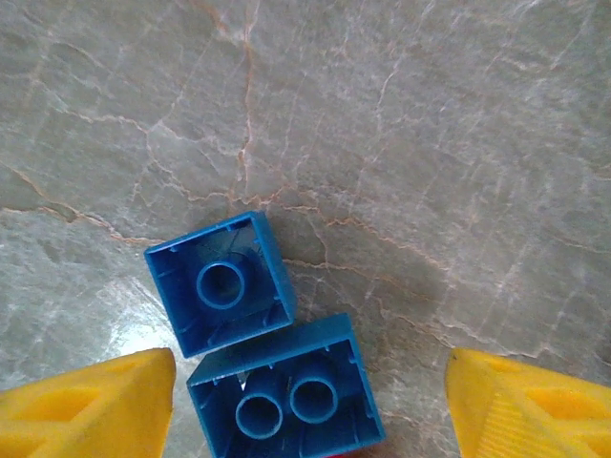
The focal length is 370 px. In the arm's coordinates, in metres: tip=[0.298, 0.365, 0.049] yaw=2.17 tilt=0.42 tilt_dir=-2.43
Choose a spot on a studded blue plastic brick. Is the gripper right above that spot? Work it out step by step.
Studded blue plastic brick: at (284, 393)
Going straight down, the gripper lands at: (312, 351)
Offset right in the image ~ -0.009 m
Offset up in the image ~ -0.015 m
Image right, in the arm's axes = (cos(yaw), sin(yaw)) = (cos(2.17), sin(2.17)) = (-0.564, 0.826)
Image up, in the arm's axes = (-sin(yaw), cos(yaw)) = (-0.826, -0.564)
Move = offset right * image right + offset up * image up = -0.009 * (-0.564, 0.826) + (-0.015) * (-0.826, -0.564) = (0.017, 0.001) m
Target = tip + move = (0.298, 0.365) + (0.017, 0.001) = (0.315, 0.366) m
Distance to move = sqrt(0.017**2 + 0.001**2) = 0.017 m
Lined up (within 0.02 m)? 0.017 < 0.02, so yes
